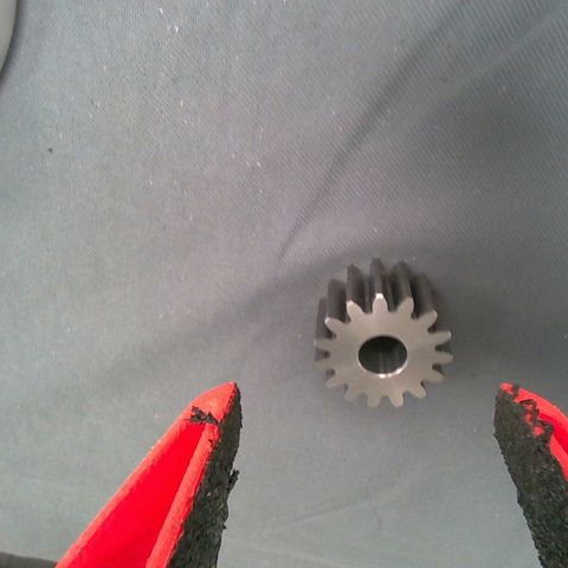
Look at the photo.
Compared to 9cm, is the smaller gear wider? (Y/N) N.
